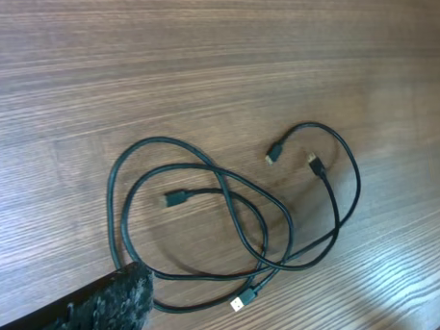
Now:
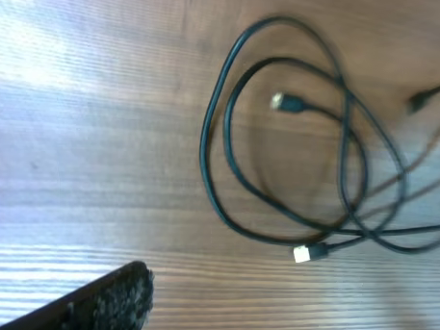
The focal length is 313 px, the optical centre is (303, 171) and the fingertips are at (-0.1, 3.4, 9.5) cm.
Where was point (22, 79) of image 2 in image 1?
out of view
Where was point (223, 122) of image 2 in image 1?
[122, 236]
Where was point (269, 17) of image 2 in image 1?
[131, 144]
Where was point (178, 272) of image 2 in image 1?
out of view
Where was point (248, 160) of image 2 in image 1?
[160, 254]
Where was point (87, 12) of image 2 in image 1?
out of view
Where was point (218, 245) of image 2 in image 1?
out of view
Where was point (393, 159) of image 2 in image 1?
[276, 199]
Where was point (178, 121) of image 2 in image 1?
[87, 251]
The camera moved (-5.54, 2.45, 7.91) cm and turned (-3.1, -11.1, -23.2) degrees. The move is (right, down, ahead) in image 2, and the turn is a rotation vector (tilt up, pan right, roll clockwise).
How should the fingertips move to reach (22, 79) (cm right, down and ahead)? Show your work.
Match in image 1: out of view, so can't triangulate
Depth by eye ≈ 21.6 cm
Right of the camera ≈ -19.7 cm
Down from the camera ≈ -6.4 cm
From the fingertips = (right, down, depth) − fingertips = (-19.7, -6.4, 21.6) − (-0.1, 3.4, 9.5) = (-19.6, -9.8, 12.1) cm
Between the fingers? no
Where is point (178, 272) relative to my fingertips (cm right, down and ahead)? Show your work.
Match in image 1: out of view, so can't triangulate
Depth by eye ≈ 27.7 cm
Right of the camera ≈ -11.2 cm
Down from the camera ≈ 9.1 cm
From the fingertips = (right, down, depth) − fingertips = (-11.2, 9.1, 27.7) − (-0.1, 3.4, 9.5) = (-11.1, 5.7, 18.2) cm
Between the fingers? no
